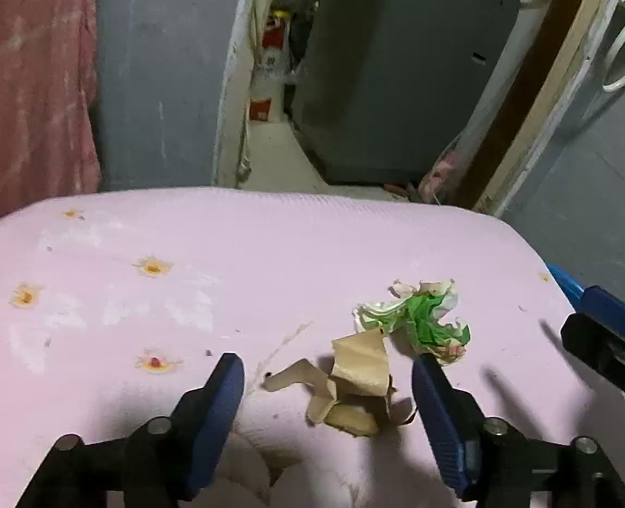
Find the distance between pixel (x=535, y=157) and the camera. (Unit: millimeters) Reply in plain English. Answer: Its depth is about 720 mm.
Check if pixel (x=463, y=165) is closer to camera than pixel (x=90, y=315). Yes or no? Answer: no
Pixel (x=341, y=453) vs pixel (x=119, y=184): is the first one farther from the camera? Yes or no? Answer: no
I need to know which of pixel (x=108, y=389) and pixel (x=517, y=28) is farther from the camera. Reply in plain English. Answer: Looks like pixel (x=517, y=28).
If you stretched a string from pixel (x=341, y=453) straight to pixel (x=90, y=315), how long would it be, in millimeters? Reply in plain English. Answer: Straight line: 121 mm.
